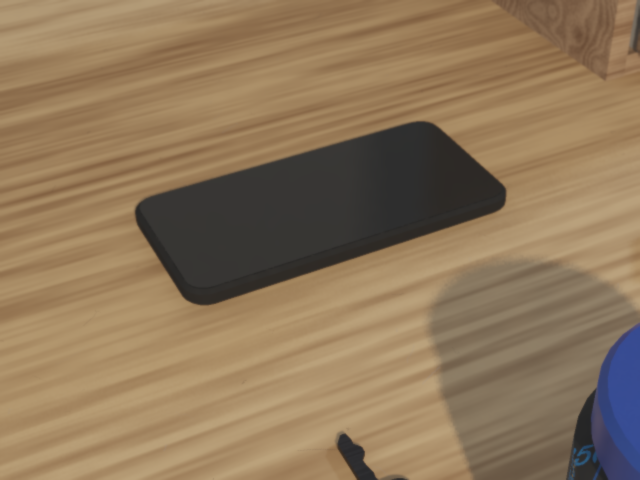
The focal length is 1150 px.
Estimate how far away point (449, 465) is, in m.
0.364
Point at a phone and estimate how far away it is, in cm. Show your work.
Pixel: (314, 210)
Edges: (158, 257), (480, 165)
Size in the image = sqrt((480 - 158)**2 + (257 - 165)**2) = 335 px
Actual size ~ 14.2 cm
Depth = focal length * actual size / size in the image = 1150 * 14.2 / 335 = 48.7 cm
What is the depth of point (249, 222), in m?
0.454
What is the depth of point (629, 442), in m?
0.243
